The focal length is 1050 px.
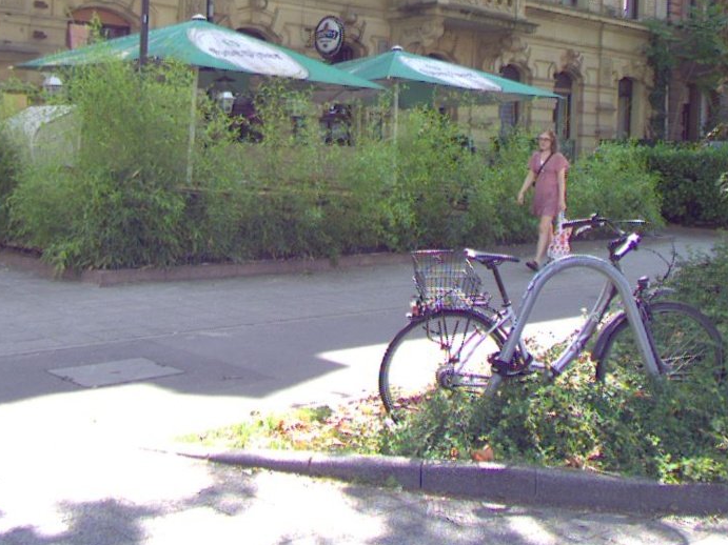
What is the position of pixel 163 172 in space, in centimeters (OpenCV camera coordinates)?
(-214, -103, 1099)

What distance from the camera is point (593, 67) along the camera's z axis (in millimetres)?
28013

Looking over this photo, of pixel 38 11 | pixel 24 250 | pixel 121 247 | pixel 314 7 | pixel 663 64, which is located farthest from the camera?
pixel 663 64

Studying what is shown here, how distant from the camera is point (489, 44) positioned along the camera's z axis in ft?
78.7

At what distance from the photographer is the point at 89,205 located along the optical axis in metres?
10.6

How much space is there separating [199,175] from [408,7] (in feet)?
37.5

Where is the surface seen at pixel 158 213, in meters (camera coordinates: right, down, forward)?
(-2.16, -0.59, 10.81)

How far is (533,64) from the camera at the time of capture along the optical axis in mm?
25989

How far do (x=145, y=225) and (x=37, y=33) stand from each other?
6448mm

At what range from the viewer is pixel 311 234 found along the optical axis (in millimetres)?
12521

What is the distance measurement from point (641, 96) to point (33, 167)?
22.5m

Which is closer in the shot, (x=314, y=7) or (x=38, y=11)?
(x=38, y=11)

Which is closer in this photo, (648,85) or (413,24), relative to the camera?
(413,24)

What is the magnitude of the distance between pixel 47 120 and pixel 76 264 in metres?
2.29

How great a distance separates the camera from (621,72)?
28934 mm

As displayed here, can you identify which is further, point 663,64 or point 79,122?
point 663,64

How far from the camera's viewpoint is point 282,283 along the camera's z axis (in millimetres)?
10898

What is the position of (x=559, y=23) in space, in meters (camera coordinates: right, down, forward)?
(4.88, -6.04, 26.73)

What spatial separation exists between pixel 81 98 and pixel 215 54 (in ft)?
9.13

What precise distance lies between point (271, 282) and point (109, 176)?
1.99 meters

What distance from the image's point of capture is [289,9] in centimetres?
1978

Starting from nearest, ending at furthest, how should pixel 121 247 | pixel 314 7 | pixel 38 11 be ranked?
pixel 121 247, pixel 38 11, pixel 314 7

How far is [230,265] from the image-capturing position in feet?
37.6
